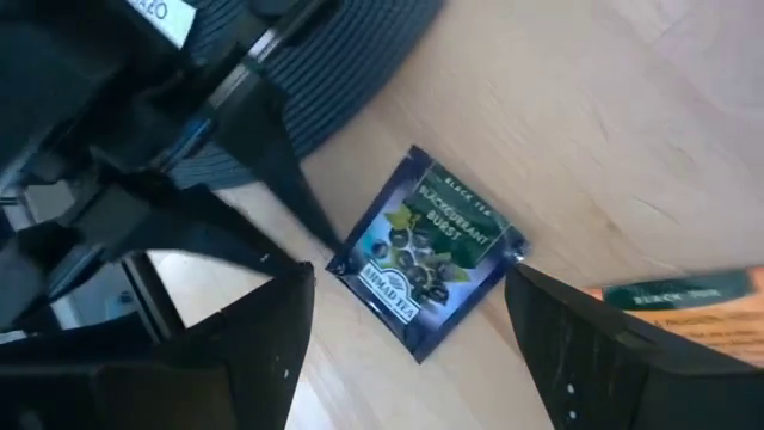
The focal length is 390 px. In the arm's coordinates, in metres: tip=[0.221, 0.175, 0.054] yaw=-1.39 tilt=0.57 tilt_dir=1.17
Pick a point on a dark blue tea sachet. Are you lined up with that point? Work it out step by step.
Dark blue tea sachet: pixel (426, 249)
Where the gripper would land: (466, 254)
Gap right in the picture ~ -0.017 m
Gap up in the picture ~ 0.002 m
Picture right, in the arm's axes = (cos(yaw), sin(yaw)) = (cos(-1.39), sin(-1.39)) = (0.180, -0.984)
Picture up, in the arm's axes = (-sin(yaw), cos(yaw)) = (0.984, 0.180)
Move = gap right * picture right + gap up * picture up = -0.017 * (0.180, -0.984) + 0.002 * (0.984, 0.180) = (-0.001, 0.017) m
Target = tip + move = (0.221, 0.175) + (-0.001, 0.017) = (0.220, 0.192) m
Distance to move = sqrt((-0.001)**2 + 0.017**2) = 0.017 m
Lined up (within 0.02 m)? 0.017 < 0.02, so yes
